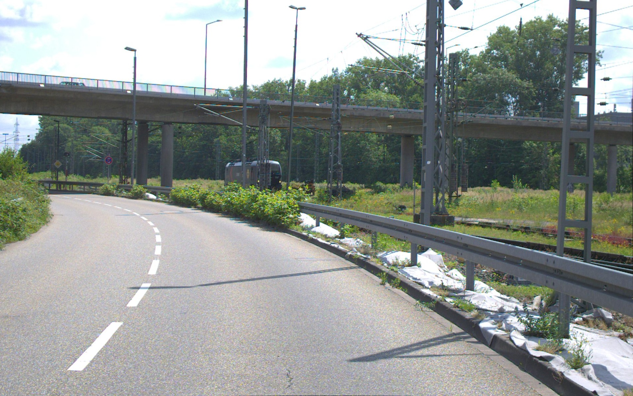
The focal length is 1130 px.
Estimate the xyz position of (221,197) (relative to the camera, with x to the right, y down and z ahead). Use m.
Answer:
(-3.98, 0.16, 48.51)

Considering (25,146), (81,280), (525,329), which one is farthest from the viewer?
(25,146)

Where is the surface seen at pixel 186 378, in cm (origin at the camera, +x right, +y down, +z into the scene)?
(-97, 138, 856)

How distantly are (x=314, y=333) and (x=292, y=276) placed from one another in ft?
20.7

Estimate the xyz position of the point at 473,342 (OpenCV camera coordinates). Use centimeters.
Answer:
(148, 138, 1056)

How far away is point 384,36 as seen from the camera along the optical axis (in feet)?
143

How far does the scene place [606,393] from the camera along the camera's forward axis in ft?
24.4

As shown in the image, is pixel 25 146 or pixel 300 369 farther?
pixel 25 146

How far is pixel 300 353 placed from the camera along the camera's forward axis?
984cm

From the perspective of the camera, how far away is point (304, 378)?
27.9ft

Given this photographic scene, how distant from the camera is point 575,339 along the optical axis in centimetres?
1024

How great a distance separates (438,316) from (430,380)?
3.75 m

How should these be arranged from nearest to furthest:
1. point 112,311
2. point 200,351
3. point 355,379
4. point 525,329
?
point 355,379 → point 200,351 → point 525,329 → point 112,311

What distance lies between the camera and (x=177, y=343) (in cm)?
1033

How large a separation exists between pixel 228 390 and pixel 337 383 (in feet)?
2.66

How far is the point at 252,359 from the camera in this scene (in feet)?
30.9

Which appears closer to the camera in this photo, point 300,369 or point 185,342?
point 300,369

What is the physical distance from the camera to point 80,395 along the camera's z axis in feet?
26.2

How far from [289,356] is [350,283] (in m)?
6.52

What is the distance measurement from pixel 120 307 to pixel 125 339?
2469 millimetres

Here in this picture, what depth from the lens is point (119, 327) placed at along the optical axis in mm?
11387

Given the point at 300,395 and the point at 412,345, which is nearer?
the point at 300,395

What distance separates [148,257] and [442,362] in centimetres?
1243
